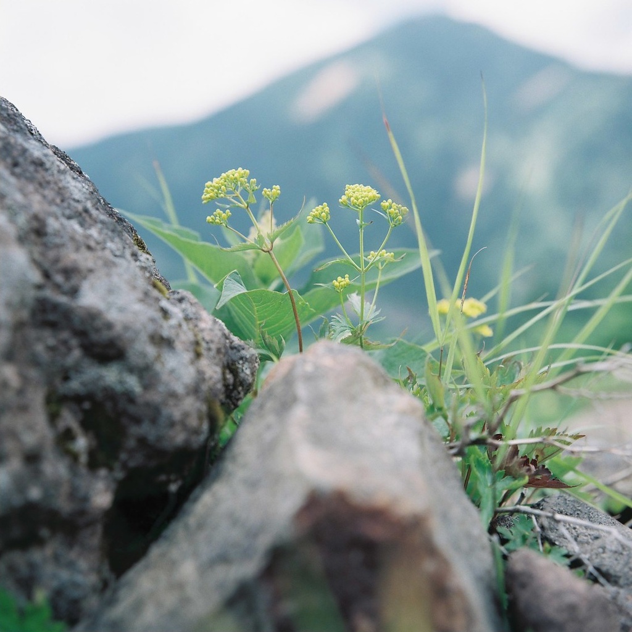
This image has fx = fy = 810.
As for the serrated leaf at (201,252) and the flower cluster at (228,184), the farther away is the serrated leaf.
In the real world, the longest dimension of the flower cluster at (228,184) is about two centimetres.
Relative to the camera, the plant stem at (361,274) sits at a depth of thirty-two centimetres.
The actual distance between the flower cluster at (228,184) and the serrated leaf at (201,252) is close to nine centimetres.
